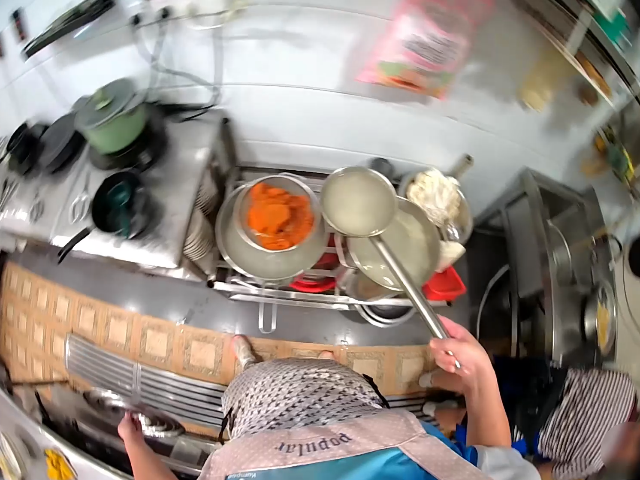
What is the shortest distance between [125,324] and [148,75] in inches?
53.32

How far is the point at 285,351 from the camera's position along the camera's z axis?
1.328m

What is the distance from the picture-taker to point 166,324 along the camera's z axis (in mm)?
1270

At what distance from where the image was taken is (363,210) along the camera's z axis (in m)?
0.512

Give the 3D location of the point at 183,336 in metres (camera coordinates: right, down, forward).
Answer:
(-0.749, 0.539, 1.253)

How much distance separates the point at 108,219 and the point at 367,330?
1383 millimetres

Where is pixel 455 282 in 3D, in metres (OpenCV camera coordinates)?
(0.572, 0.180, 0.996)

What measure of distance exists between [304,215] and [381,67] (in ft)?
1.717

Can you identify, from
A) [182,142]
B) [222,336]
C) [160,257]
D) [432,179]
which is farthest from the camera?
[222,336]

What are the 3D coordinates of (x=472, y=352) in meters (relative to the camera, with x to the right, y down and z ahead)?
(0.245, 0.179, 0.342)

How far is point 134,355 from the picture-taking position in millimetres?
1144

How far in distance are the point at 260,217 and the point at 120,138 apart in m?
0.545

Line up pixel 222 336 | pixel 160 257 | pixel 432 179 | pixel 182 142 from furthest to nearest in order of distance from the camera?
pixel 222 336 → pixel 432 179 → pixel 182 142 → pixel 160 257

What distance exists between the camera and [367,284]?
1.408 m

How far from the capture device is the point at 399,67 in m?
0.553

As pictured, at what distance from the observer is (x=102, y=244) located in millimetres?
623

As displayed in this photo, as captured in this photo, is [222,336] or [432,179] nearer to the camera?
[432,179]

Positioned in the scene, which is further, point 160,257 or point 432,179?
point 432,179

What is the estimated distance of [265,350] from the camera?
1320mm

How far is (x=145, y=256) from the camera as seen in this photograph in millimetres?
628

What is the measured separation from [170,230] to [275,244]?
0.333m

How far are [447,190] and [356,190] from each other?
731mm
